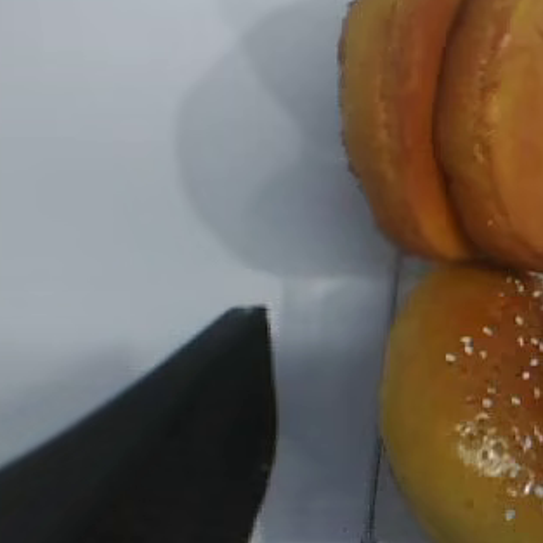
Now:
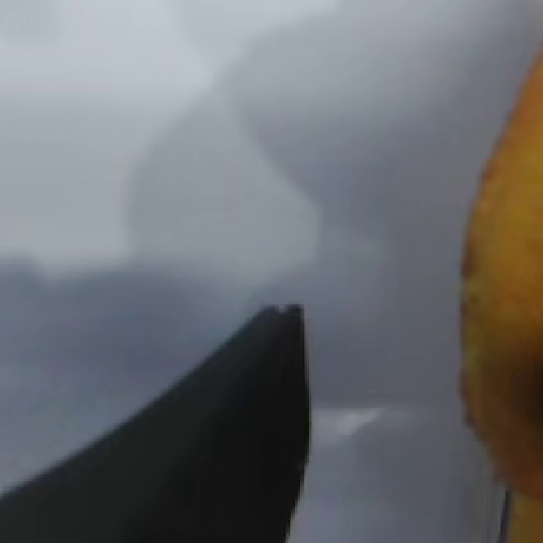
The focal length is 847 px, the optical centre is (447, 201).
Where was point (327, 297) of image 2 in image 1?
[305, 188]
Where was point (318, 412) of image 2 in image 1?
[297, 274]
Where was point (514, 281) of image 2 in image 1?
[360, 57]
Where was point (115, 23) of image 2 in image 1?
[177, 0]
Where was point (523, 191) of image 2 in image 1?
[365, 7]
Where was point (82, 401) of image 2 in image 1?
[137, 255]
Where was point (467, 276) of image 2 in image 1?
[341, 62]
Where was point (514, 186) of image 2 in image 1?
[361, 6]
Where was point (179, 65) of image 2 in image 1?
[214, 27]
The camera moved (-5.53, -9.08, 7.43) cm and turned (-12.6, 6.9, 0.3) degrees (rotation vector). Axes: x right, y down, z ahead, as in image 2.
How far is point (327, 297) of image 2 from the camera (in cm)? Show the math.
Match in image 1: (305, 188)
Lens distortion: small
Without the rotation = (305, 188) rotated by (12.6, -6.9, -0.3) degrees = (191, -4)
Parallax in y = -4 - 297 = -301 px
Pixels from centre = -4 - 201 = -205 px
Depth = (focal length * move down - pixels from centre * move ahead) / parallax = (847 * (-9.08) - (-205) * 7.43) / (-301) = (-7690.76 - (-1523.15)) / (-301) = -6167.61 / (-301) = 20.5 cm
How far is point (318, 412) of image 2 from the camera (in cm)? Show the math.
Match in image 1: (297, 274)
Lens distortion: small
Without the rotation = (297, 274) rotated by (12.6, -6.9, -0.3) degrees = (187, 87)
Parallax in y = 87 - 412 = -325 px
Pixels from centre = 87 - 201 = -114 px
Depth = (focal length * move down - pixels from centre * move ahead) / parallax = (847 * (-9.08) - (-114) * 7.43) / (-325) = (-7690.76 - (-847.02)) / (-325) = -6843.74 / (-325) = 21.1 cm
